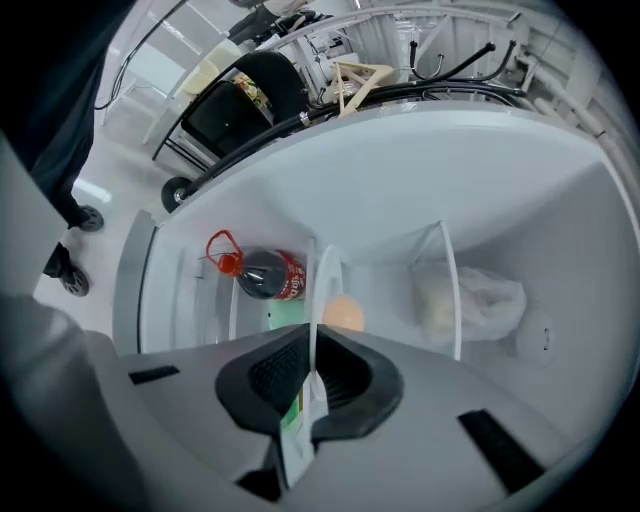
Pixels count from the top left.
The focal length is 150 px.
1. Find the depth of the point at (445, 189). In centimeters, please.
~12 centimeters
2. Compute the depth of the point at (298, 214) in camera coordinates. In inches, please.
~7 inches
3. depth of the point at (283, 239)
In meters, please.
~0.26 meters
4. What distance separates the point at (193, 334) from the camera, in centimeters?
~28 centimeters
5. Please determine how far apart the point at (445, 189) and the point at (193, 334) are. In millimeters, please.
~538 millimeters
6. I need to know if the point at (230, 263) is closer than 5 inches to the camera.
no
